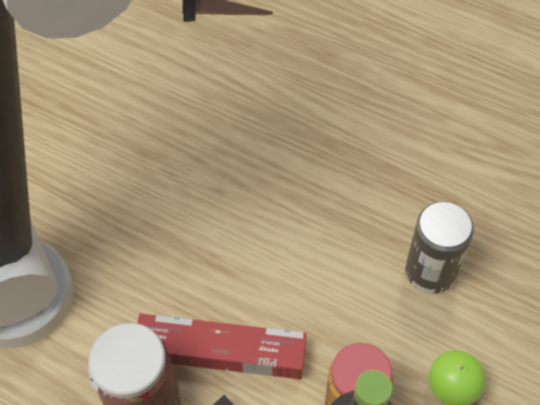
(1) What's the distance to the can at (439, 246) from the camera position?
Solution: about 100.9cm
(2) If I'm looking through this camera, how far away is the point at (44, 248)?
Solution: about 111.0cm
(3) depth from camera for the box at (229, 346)
Solution: about 104.0cm
(4) How far into the scene is the point at (40, 94), counting from the camera?
Solution: about 128.2cm
